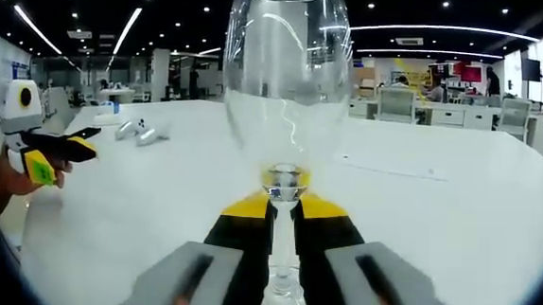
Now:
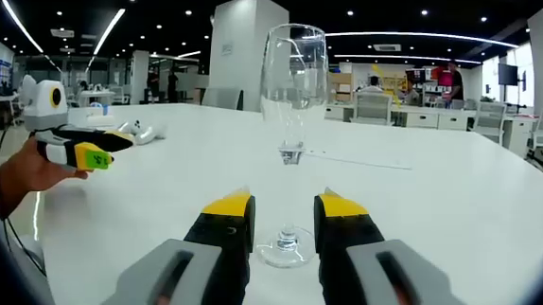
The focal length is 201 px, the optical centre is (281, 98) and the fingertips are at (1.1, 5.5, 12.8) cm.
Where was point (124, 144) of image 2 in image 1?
[88, 153]
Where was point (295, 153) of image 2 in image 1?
[284, 190]
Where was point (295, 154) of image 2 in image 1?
[284, 192]
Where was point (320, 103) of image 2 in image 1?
[338, 100]
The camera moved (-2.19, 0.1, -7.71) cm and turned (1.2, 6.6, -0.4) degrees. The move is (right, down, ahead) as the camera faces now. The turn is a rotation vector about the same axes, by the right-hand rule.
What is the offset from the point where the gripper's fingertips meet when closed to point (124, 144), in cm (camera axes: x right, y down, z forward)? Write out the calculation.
Match in image 1: (88, 153)
Lens distortion: too large to triangulate
Estimated depth: about 21.8 cm
Right of the camera: about -22.6 cm
Down from the camera: about 6.6 cm
From the fingertips = (right, down, depth) - fingertips = (-22.6, 6.6, 21.8) - (1.1, 5.5, 12.8) = (-23.7, 1.1, 9.0) cm
If I closed now, would that point be between the fingertips? no
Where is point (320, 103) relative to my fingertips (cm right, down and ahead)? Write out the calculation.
Match in image 1: (338, 100)
Lens distortion: small
Without the rotation = (338, 100) rotated by (-1.2, -6.6, 0.4) degrees = (314, 104)
Parallax in x = 314 - 320 = -6 px, too small to triangulate
Estimated depth: about 15.9 cm
Right of the camera = (x - centre x) * depth / focal length = (320 - 281) * 15.9 / 201 = 3.1 cm
Down from the camera = (y - centre y) * depth / focal length = (103 - 98) * 15.9 / 201 = 0.4 cm
From the fingertips = (right, down, depth) - fingertips = (3.1, 0.4, 15.9) - (1.1, 5.5, 12.8) = (2.0, -5.1, 3.1) cm
If I closed now, would that point be between the fingertips? no
